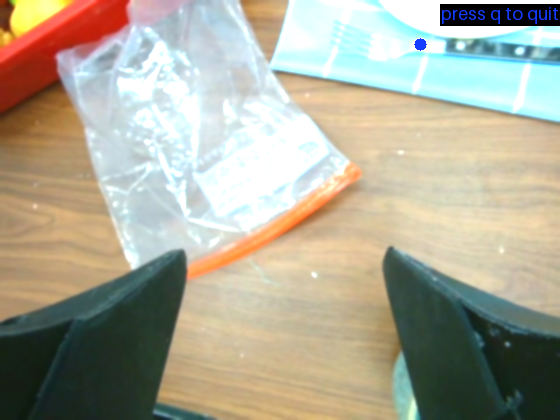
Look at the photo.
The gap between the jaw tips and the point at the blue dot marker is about 10 in.
